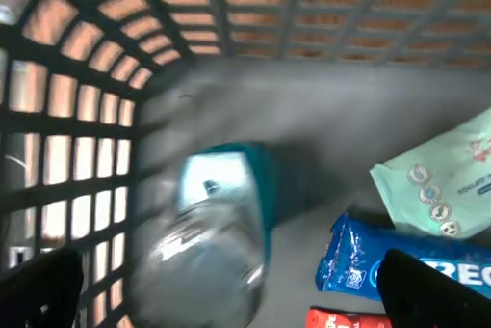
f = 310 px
Does moving the mint-green packet seen at (x=456, y=169) a short way to the left in the image take it farther from the blue Oreo pack seen at (x=370, y=264)?
[a] no [b] yes
-> a
A box must be placed so both the blue Oreo pack seen at (x=370, y=264) and the mint-green packet seen at (x=456, y=169) are to its right in the image. Which one should it sit just beside, the mint-green packet seen at (x=456, y=169) or the blue Oreo pack seen at (x=370, y=264)?
[a] the blue Oreo pack [b] the mint-green packet
-> a
